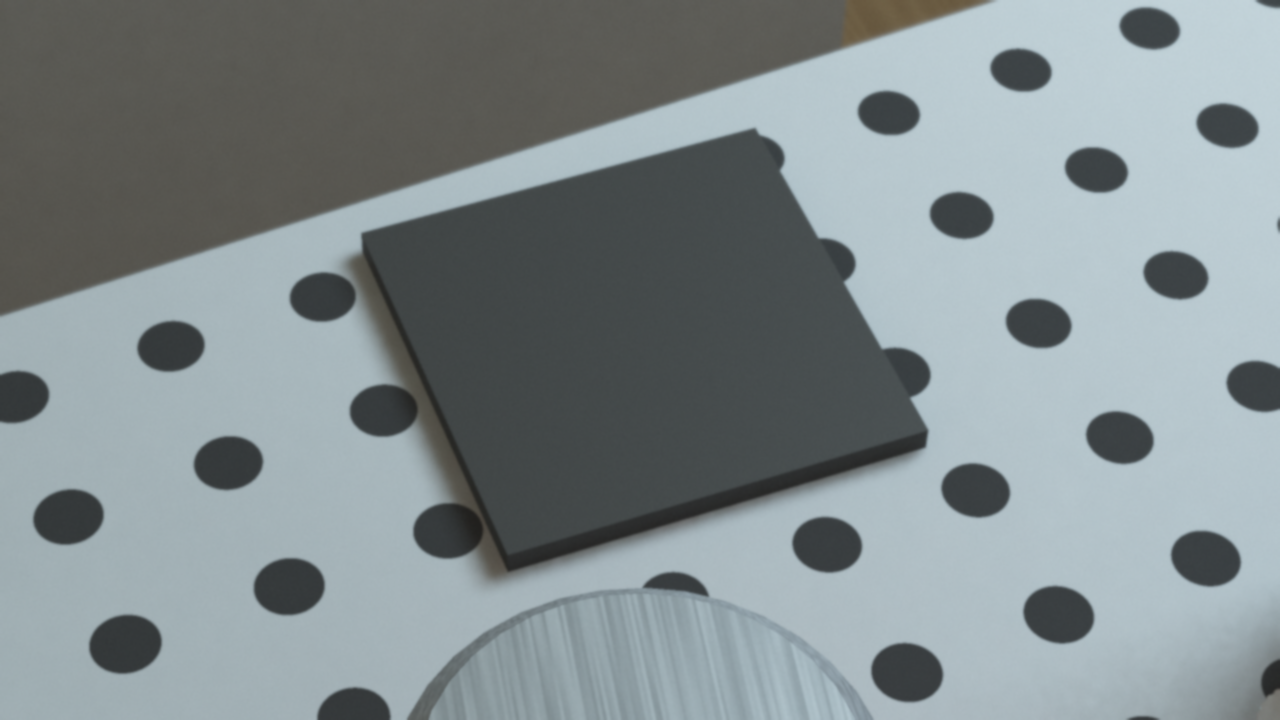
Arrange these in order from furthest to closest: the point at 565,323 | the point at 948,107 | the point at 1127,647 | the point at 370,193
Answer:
the point at 370,193, the point at 948,107, the point at 565,323, the point at 1127,647

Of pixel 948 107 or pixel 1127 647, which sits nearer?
pixel 1127 647

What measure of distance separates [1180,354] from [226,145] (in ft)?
1.258

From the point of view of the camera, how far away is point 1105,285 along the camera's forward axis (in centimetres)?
69.1

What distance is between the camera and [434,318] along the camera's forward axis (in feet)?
2.206

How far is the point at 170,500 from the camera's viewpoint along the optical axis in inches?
25.50

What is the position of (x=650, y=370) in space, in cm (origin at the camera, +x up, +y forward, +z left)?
(-0.2, 66.5, -0.2)

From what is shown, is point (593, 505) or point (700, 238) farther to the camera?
point (700, 238)

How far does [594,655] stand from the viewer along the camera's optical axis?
49.3 cm

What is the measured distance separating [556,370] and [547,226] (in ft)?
0.128

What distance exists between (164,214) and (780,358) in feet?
1.195

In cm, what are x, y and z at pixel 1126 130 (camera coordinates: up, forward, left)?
(5.0, 72.0, -10.6)

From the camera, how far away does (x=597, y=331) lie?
2.202ft

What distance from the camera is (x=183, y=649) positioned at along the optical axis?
625 mm

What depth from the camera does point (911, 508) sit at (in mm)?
651

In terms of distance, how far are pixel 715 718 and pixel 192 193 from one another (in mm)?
530

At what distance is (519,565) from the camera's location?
63.8 centimetres
